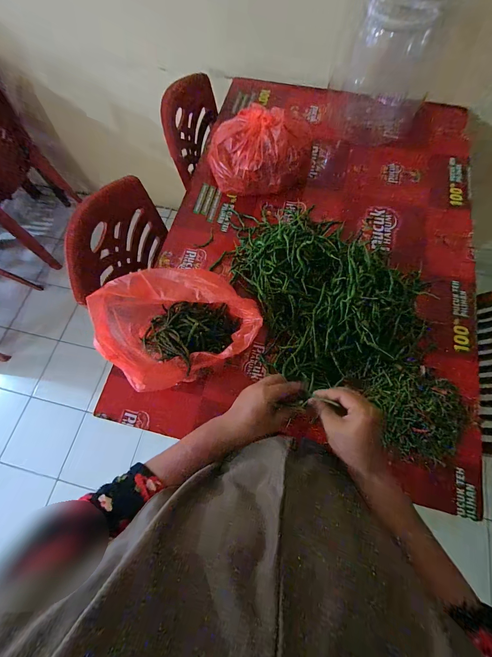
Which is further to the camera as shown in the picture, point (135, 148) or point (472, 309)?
point (135, 148)

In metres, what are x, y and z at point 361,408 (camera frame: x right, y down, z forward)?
(0.153, 0.106, 0.371)

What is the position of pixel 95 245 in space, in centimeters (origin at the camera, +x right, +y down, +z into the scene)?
(-39.0, -21.6, 72.7)

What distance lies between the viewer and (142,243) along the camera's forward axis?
0.89 m

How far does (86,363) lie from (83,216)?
1.22m

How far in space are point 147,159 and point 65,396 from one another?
1.42 meters

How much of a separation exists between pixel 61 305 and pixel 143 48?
127.3cm

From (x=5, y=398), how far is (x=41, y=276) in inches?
32.04

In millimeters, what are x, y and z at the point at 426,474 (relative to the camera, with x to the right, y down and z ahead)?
(355, 286, 553)

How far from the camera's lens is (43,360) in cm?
148.6

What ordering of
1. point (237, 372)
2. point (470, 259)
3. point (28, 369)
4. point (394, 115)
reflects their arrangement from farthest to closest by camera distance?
point (28, 369) > point (394, 115) > point (470, 259) > point (237, 372)

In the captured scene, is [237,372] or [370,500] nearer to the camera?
[370,500]

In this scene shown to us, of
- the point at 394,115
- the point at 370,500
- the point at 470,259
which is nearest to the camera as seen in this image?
the point at 370,500

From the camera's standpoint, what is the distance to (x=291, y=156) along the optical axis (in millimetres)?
745

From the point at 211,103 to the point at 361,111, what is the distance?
0.50 meters

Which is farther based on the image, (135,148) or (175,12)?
(135,148)

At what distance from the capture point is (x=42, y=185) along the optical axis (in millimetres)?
1663

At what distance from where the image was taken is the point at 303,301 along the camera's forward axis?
61.8cm

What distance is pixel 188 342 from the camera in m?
0.60

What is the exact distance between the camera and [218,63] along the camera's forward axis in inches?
51.54

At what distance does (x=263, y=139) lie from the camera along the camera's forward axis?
71.2cm

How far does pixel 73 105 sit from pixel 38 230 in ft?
2.37

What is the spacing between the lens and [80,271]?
716 millimetres
